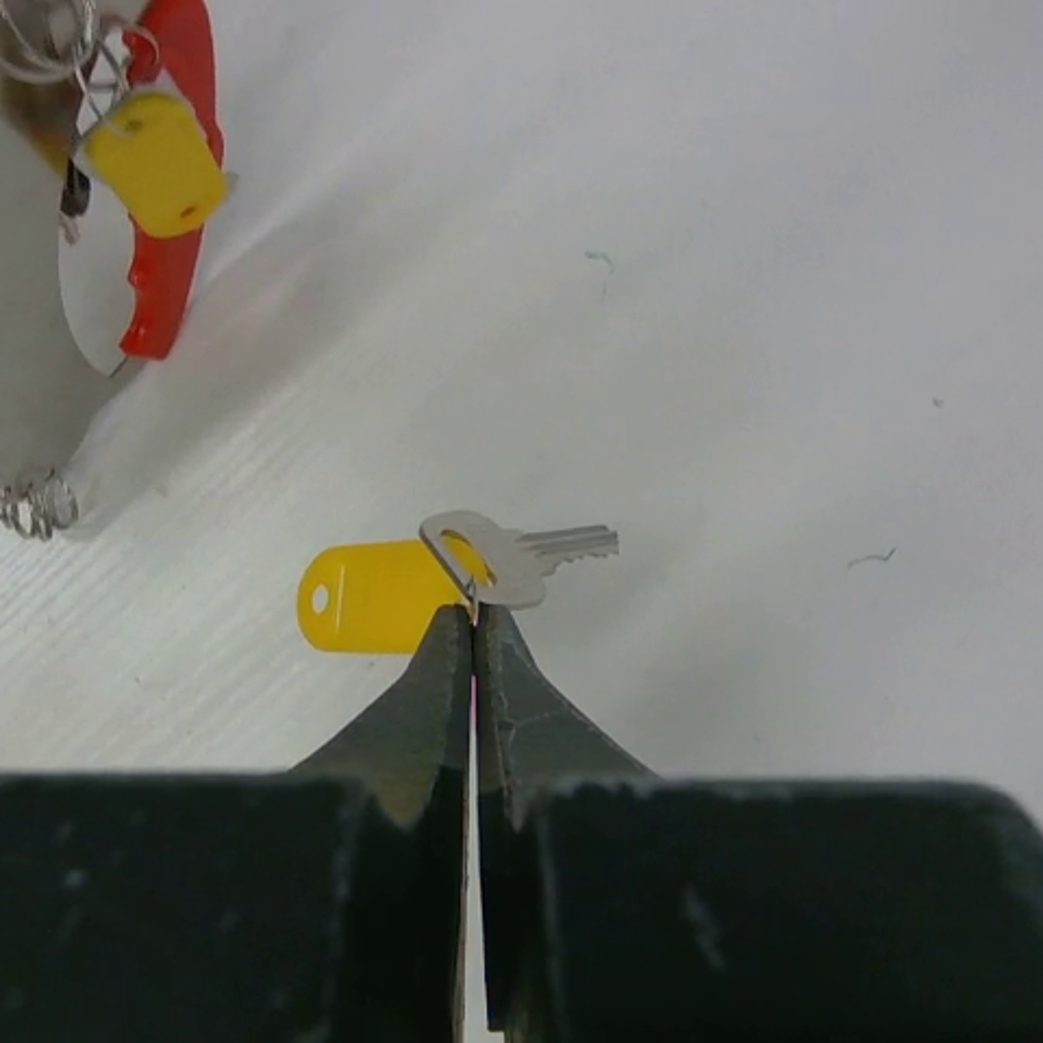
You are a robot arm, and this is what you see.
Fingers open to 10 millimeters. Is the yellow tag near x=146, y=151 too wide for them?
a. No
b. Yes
b. Yes
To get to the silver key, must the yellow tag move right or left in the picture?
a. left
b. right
b. right
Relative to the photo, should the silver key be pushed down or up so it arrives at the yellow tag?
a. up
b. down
a. up
